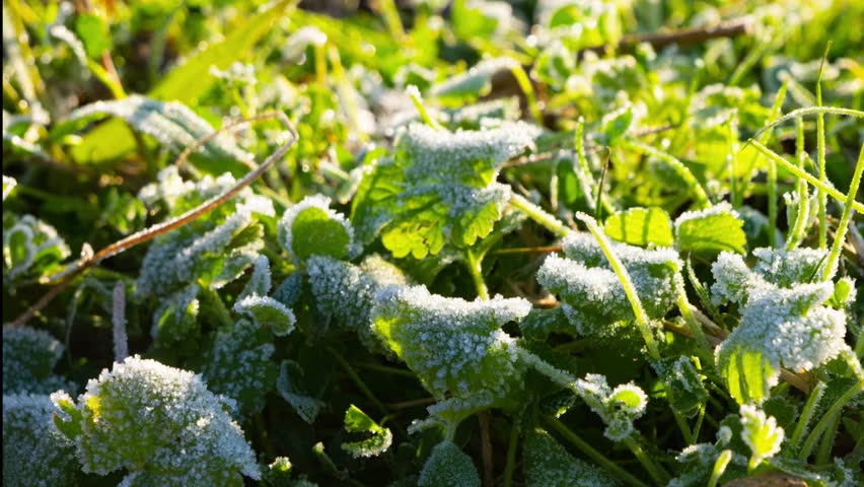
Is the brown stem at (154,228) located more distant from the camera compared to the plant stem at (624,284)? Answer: Yes.
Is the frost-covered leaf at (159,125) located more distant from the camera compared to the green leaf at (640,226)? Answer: Yes.
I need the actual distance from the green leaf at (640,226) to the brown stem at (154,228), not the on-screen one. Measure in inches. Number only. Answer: 3.6
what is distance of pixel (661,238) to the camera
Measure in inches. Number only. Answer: 9.5
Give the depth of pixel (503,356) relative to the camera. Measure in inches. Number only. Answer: 8.5
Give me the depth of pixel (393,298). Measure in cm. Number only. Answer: 22.0
